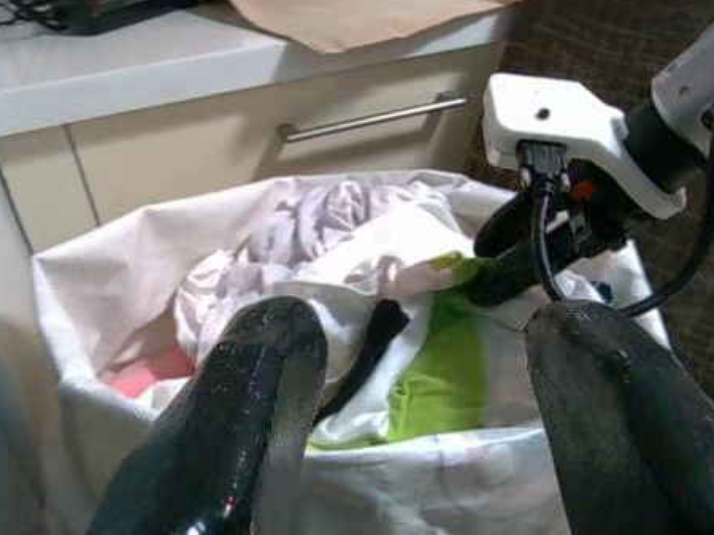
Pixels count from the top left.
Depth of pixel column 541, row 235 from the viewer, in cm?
Roughly 29.6 centimetres.
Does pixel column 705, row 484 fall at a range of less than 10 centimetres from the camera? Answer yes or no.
Yes
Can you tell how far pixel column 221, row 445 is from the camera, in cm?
I'd say 6.3 centimetres.
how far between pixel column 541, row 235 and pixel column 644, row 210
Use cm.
My estimate is 6.1 centimetres.
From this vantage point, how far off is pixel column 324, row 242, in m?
Pixel column 324, row 242 sits about 0.481 metres away.
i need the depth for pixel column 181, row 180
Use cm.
Looks like 63.0 centimetres.
